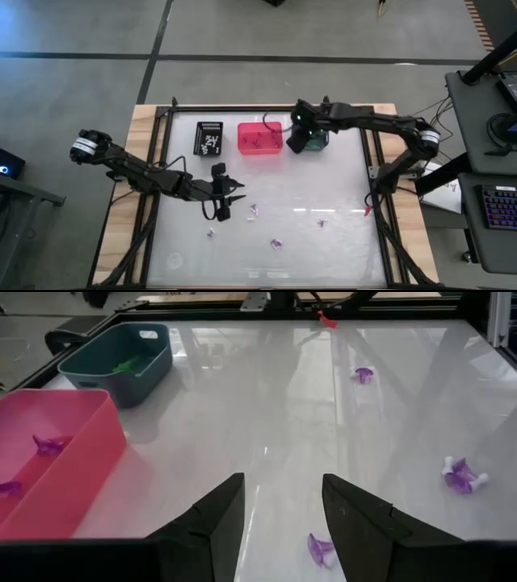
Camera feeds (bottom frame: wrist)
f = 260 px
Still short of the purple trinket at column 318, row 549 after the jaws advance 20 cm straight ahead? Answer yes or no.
No.
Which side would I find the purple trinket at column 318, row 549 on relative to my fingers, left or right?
right
